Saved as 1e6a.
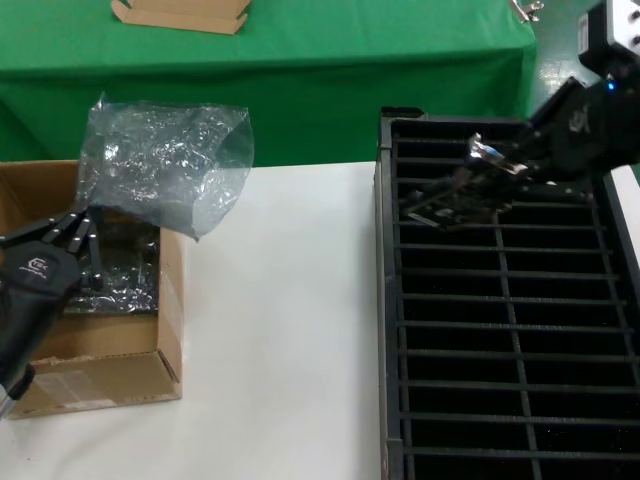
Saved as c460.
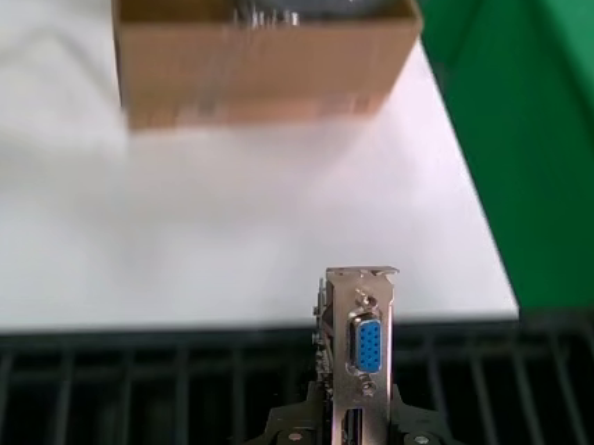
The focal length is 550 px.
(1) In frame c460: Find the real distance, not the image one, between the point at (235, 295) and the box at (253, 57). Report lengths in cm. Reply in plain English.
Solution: As the crow flies, the point at (235, 295) to the box at (253, 57) is 25.0 cm.
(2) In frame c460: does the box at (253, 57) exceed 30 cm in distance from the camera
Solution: Yes.
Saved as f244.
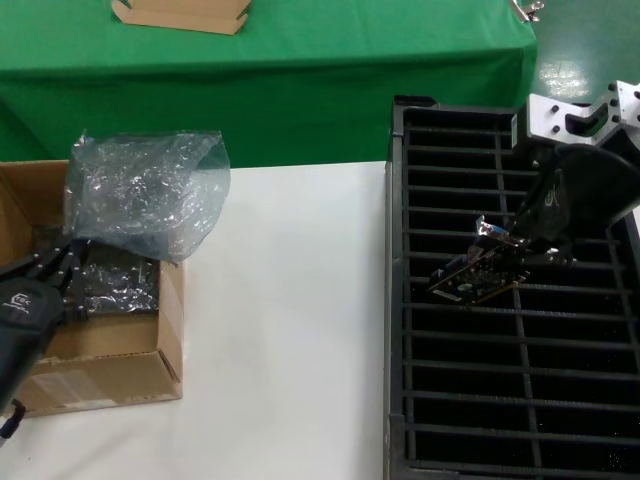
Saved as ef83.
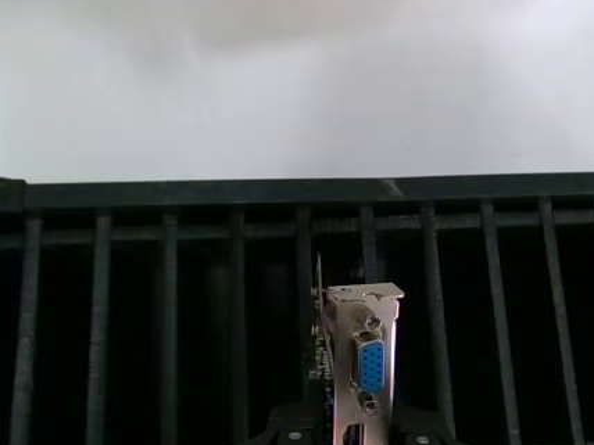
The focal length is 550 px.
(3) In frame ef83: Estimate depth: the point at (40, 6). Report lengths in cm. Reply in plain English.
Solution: The camera's distance to the point at (40, 6) comes out to 49.6 cm.
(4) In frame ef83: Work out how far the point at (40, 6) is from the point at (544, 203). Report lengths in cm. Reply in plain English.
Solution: Taking depth into account, the point at (40, 6) and the point at (544, 203) are 46.0 cm apart.
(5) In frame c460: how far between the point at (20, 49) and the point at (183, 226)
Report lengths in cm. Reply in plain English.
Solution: The distance separating the point at (20, 49) and the point at (183, 226) is roughly 30.4 cm.
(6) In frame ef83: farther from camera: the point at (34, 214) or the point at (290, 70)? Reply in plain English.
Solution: Between the point at (34, 214) and the point at (290, 70), the one lying at greater depth is the point at (290, 70).
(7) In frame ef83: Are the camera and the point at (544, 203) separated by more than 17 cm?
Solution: Yes.
